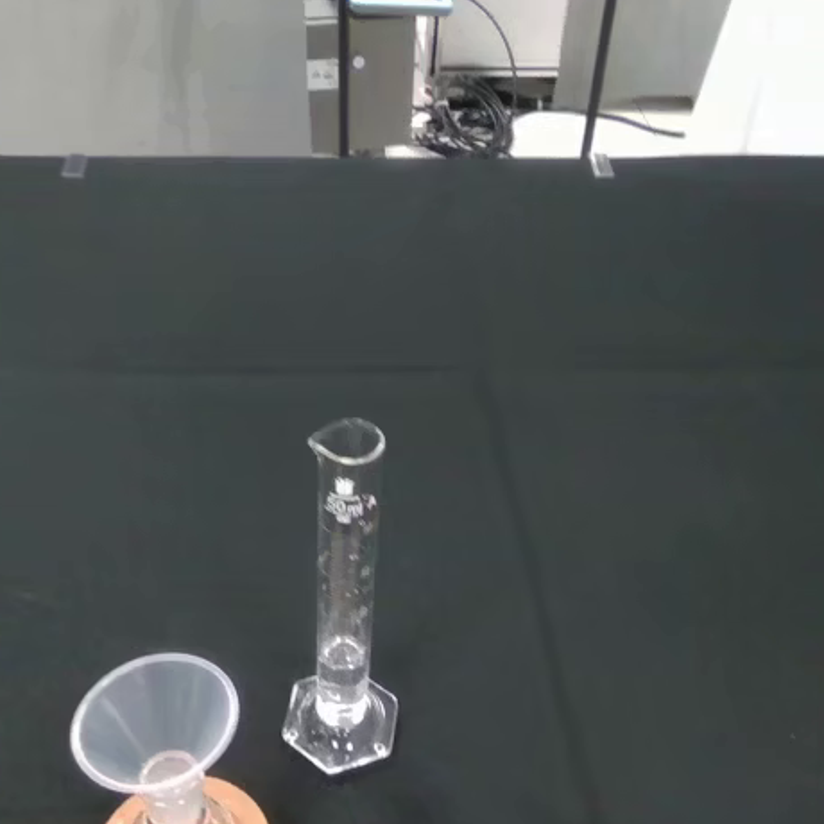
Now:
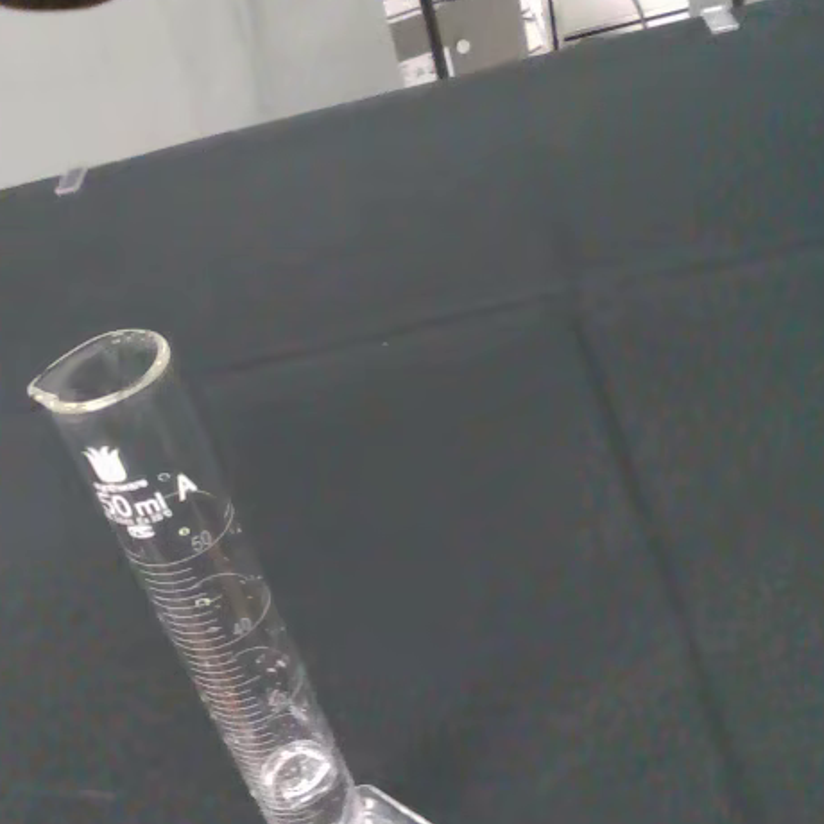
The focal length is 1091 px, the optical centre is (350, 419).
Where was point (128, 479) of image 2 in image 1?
[351, 494]
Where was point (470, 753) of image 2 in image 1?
[412, 660]
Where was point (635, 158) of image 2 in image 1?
[532, 270]
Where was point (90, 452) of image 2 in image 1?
[338, 480]
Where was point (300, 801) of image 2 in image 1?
[344, 666]
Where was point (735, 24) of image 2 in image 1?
[612, 173]
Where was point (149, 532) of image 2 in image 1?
[348, 521]
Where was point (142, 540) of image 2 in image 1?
[342, 523]
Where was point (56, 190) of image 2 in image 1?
[62, 172]
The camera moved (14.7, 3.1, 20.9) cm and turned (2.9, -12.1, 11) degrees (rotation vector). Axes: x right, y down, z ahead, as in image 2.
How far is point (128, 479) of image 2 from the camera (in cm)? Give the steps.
Match in image 1: (351, 494)
Lens distortion: small
Corrected for the turn = (351, 494) rotated by (-2.9, 12.1, -11) degrees = (604, 528)
Shift in x = 604 − 128 = 476 px
Pixels from centre = 604 − 350 = 254 px
Depth = (focal length × move right − pixels from centre × move ahead) / shift = (1091 × 14.7 − 254 × 20.9) / 476 = (16037.7 − 5308.6) / 476 = 10729.1 / 476 = 22.5 cm
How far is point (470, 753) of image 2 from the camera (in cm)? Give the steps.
Match in image 1: (412, 660)
Lens distortion: small
Corrected for the turn = (412, 660) rotated by (-2.9, 12.1, -11) degrees = (704, 689)
Shift in x = 704 − 470 = 234 px
Pixels from centre = 704 − 350 = 354 px
Depth = (focal length × move right − pixels from centre × move ahead) / shift = (1091 × 14.7 − 354 × 20.9) / 234 = (16037.7 − 7398.6) / 234 = 8639.1 / 234 = 36.9 cm
